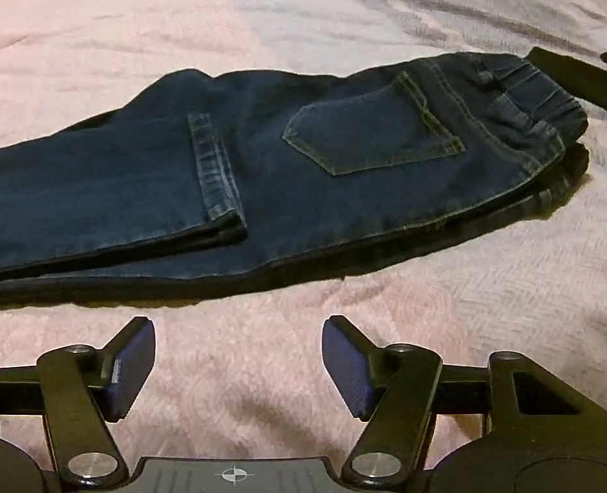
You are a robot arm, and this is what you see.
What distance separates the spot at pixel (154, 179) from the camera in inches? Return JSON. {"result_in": 13.6}
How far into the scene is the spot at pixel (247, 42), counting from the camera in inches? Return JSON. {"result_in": 25.4}
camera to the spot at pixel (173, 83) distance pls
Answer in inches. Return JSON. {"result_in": 17.0}
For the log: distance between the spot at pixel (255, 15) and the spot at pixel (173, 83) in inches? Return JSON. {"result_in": 14.6}
